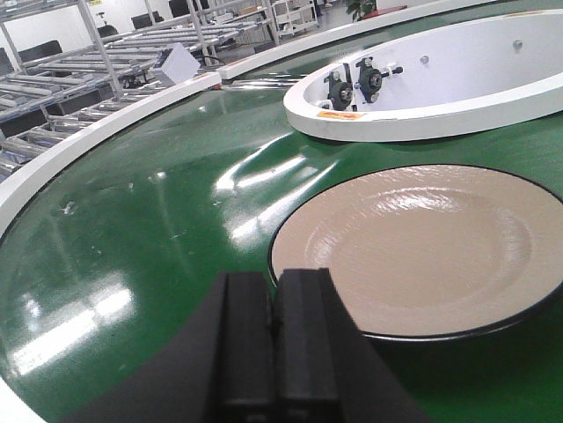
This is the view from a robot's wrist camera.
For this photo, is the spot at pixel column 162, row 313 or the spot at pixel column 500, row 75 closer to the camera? the spot at pixel column 162, row 313
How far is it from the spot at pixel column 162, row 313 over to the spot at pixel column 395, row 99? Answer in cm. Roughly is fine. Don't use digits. eighty-seven centimetres
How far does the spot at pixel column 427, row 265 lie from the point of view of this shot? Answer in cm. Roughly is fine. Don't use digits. thirty-three centimetres
